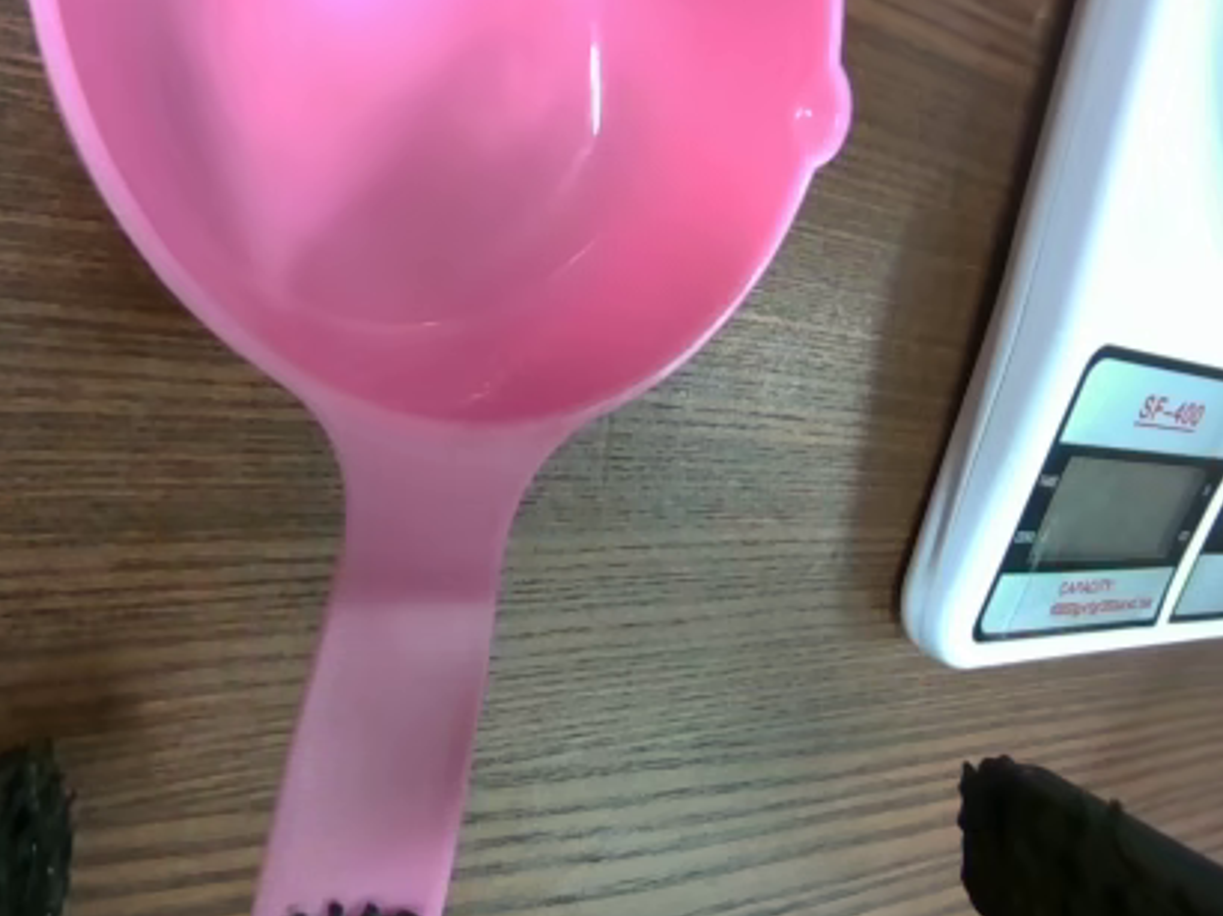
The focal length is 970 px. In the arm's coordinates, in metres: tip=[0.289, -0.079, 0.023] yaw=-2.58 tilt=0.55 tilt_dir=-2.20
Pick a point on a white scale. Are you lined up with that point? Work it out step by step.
White scale: pixel (1135, 434)
Where the gripper would land: (503, 776)
Error right in the image ≈ 0.133 m
Error up in the image ≈ 0.019 m
Image right, in the arm's axes = (cos(yaw), sin(yaw)) = (cos(-2.58), sin(-2.58)) = (-0.846, -0.533)
Image up, in the arm's axes = (-sin(yaw), cos(yaw)) = (0.533, -0.846)
Move = error right × image right + error up × image up = 0.133 × (-0.846, -0.533) + 0.019 × (0.533, -0.846) = (-0.102, -0.087) m
Target = tip + move = (0.289, -0.079) + (-0.102, -0.087) = (0.187, -0.166) m
Length of the move = √((-0.102)² + (-0.087)²) = 0.134 m
Lined up (within 0.02 m)? 0.134 ≥ 0.02, so no
